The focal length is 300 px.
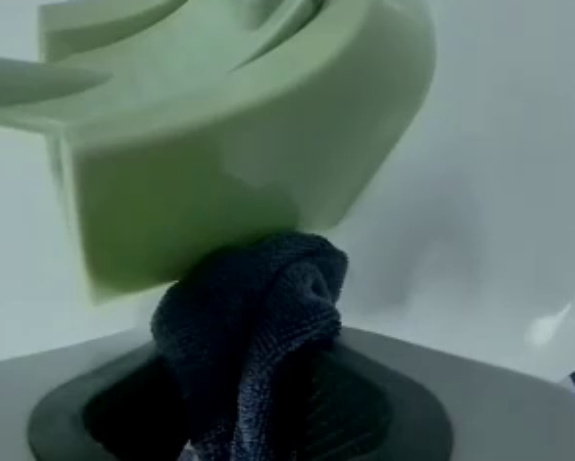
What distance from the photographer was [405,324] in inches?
5.70

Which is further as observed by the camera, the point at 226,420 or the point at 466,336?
the point at 466,336

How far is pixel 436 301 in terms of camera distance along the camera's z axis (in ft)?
0.426

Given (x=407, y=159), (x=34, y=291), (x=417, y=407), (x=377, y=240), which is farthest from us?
(x=34, y=291)

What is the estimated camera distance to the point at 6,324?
615 millimetres

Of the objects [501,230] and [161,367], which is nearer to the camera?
[161,367]

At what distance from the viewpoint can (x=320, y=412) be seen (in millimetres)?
87

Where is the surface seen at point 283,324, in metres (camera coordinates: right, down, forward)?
(-0.001, 0.027, 0.086)

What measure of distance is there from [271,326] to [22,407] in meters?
0.066

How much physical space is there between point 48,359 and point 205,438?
51mm

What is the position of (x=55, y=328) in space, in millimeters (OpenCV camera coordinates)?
(-681, 330, 737)

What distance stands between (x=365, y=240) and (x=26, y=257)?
0.829 meters

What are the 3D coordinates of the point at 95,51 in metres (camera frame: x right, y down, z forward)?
(-0.061, -0.056, 0.071)

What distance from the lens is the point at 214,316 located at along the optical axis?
0.277 ft

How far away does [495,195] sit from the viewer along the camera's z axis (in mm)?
100

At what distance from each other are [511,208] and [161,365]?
0.125 m

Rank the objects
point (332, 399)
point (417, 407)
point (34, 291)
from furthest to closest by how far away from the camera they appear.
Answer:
1. point (34, 291)
2. point (332, 399)
3. point (417, 407)

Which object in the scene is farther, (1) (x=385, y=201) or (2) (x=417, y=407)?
(1) (x=385, y=201)

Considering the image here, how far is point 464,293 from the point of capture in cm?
12.0

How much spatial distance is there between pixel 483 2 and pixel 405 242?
0.099 meters

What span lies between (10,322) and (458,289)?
39.47 inches

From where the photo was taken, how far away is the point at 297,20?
0.063 m

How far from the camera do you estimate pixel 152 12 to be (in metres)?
0.077
